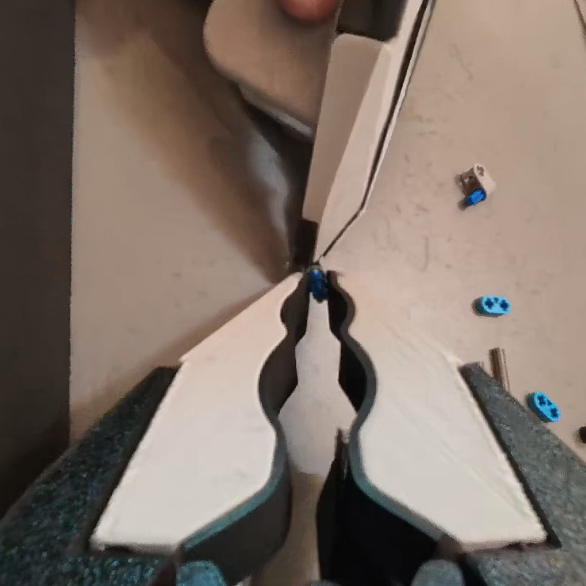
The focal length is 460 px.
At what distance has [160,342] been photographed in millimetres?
141

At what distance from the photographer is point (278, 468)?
7.2 centimetres

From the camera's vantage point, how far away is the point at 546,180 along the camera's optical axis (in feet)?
0.749

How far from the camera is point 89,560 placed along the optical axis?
61mm

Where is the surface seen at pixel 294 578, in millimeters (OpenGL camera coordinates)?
(1, -86, -133)

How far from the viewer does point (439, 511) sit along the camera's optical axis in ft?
0.209

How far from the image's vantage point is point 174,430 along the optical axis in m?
0.081

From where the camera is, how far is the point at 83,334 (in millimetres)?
135

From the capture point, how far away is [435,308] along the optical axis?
181 mm

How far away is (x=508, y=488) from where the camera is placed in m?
0.066
